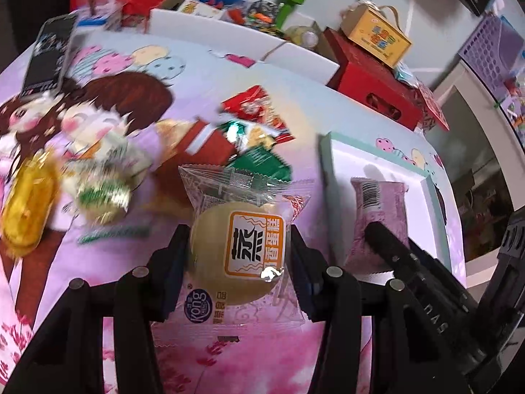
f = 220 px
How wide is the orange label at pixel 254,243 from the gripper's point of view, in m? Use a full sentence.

Width-wise, the orange label at pixel 254,243 comes in at 0.026 m.

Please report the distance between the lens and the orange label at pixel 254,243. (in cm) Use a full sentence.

In this image, the depth of the orange label at pixel 254,243 is roughly 9.4 cm.

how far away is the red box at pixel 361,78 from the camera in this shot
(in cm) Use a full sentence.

The red box at pixel 361,78 appears at a camera distance of 44.4 cm.

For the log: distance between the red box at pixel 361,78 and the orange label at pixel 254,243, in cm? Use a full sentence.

The Euclidean distance from the red box at pixel 361,78 to the orange label at pixel 254,243 measures 53.1 cm.

